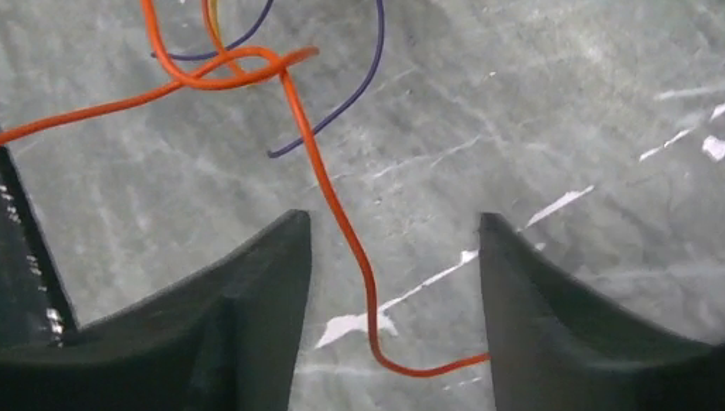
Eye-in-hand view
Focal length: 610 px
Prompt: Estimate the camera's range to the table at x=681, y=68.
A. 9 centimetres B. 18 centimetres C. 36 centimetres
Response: B.

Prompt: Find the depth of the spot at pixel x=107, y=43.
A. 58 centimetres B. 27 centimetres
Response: B.

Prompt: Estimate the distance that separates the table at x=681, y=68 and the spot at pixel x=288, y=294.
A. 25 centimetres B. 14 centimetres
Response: B.

